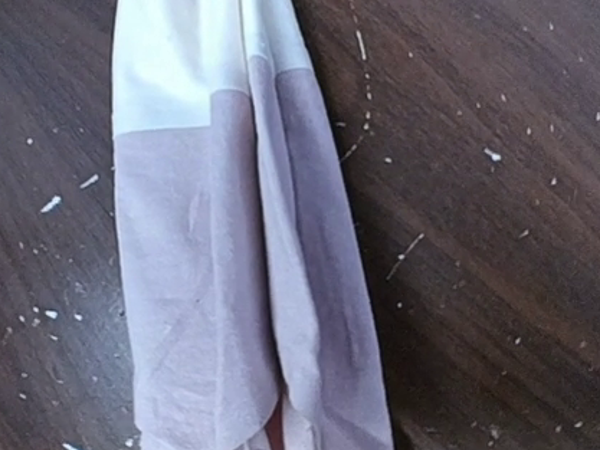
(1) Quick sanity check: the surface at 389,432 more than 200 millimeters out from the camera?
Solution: No.
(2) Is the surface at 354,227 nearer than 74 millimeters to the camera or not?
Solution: No.
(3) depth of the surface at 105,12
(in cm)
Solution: ~20.1 centimeters.
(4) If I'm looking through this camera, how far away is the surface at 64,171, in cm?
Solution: ~19.2 centimeters.
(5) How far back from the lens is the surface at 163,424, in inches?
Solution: ~5.7 inches.
